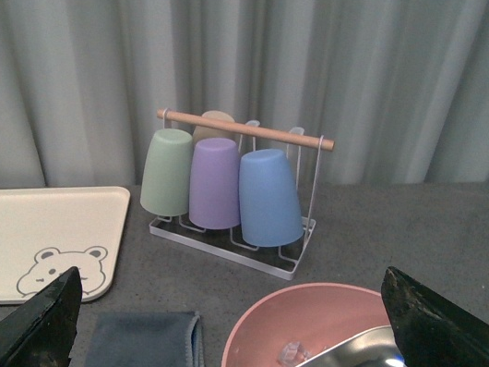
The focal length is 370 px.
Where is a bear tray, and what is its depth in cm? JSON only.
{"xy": [1, 239], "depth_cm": 57.4}
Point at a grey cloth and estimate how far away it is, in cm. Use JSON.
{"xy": [143, 360], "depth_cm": 37.5}
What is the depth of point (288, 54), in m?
0.602
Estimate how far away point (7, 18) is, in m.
0.566
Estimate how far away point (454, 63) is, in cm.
58.7
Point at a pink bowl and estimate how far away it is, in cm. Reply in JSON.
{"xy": [268, 329], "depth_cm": 33.2}
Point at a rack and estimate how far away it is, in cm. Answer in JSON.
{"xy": [244, 129], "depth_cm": 48.1}
